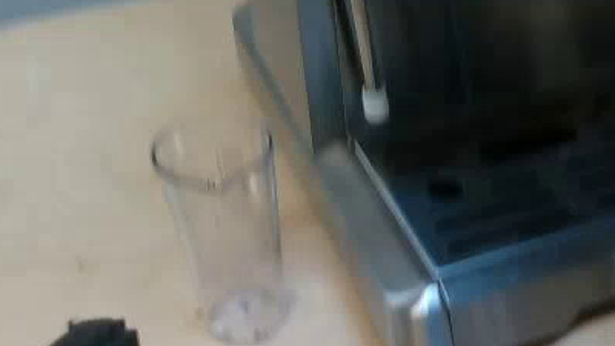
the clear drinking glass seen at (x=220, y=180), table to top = 4.5 inches
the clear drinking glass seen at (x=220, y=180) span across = 1.7 inches
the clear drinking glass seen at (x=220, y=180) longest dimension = 4.3 inches
